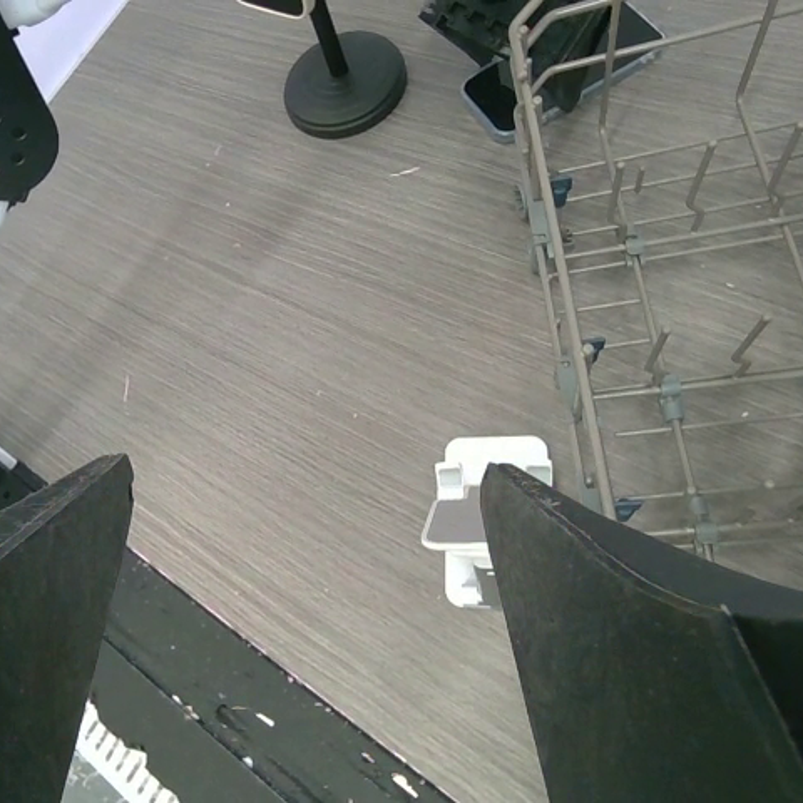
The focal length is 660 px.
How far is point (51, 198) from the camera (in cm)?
65.9
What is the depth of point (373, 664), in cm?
41.5
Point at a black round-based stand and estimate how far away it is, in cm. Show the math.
Position in the image: (343, 87)
Endpoints: (307, 134), (369, 32)
Apparent span = √((369 - 307)² + (134 - 32)²) = 119 px
Actual span ≈ 11.1 cm
Depth = focal length · actual span / apparent span = 660 · 11.1 / 119 = 61.6 cm
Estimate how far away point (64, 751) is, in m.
0.113
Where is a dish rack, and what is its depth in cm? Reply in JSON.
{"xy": [690, 255], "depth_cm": 44.7}
